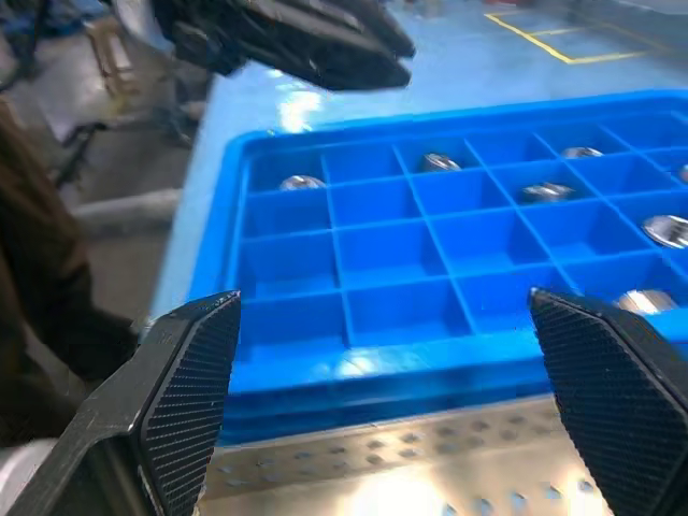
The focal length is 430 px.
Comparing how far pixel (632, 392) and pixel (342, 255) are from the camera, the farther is pixel (342, 255).
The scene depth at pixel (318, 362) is 0.17 metres.
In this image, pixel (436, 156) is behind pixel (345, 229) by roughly 0.07 metres.
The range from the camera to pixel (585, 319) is 0.08 metres.
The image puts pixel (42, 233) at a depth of 0.76 metres.
